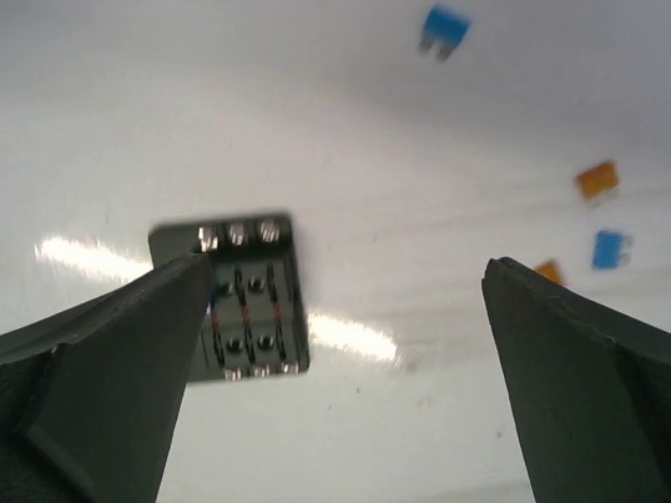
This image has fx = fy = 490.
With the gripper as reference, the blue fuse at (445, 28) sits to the right.
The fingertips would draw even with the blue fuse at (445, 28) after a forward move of 12.5 cm.
